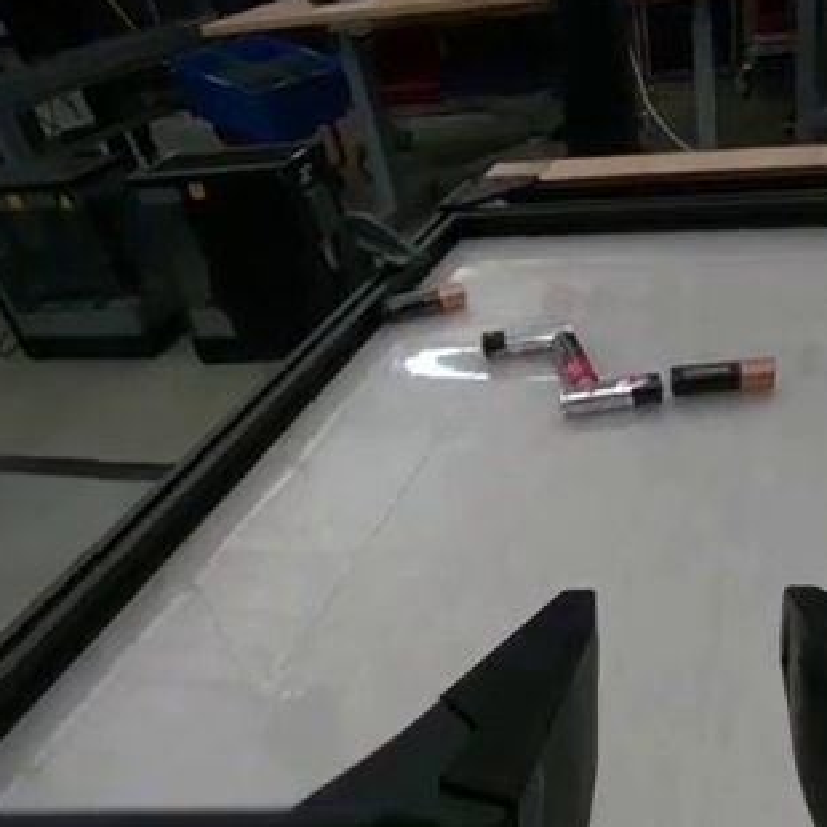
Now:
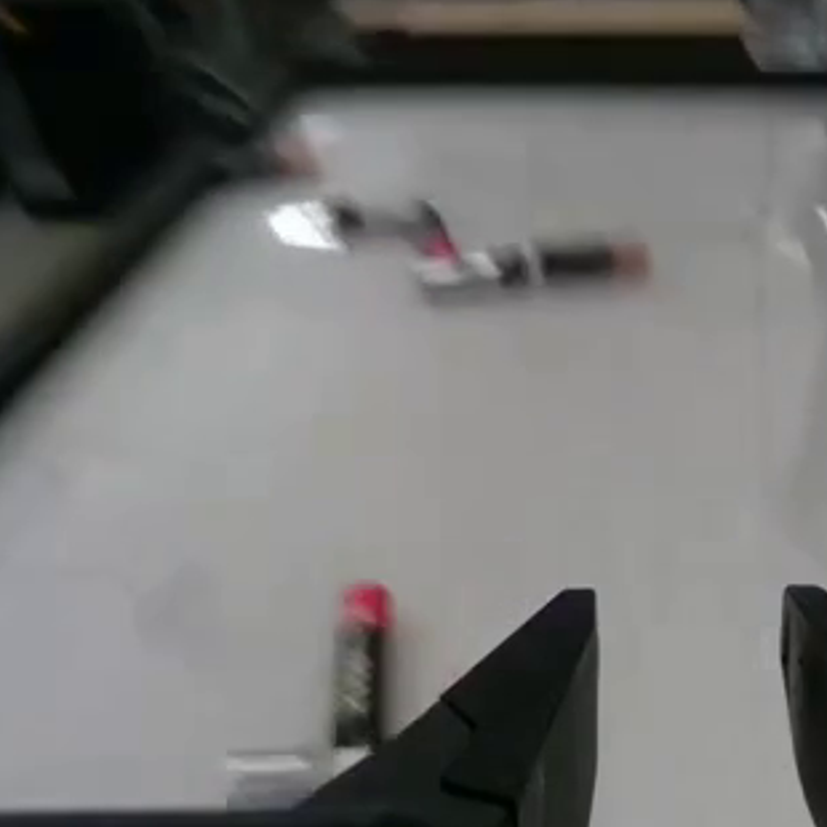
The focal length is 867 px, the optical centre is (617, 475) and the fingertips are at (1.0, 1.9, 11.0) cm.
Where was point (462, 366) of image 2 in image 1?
[598, 477]
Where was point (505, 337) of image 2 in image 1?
[636, 451]
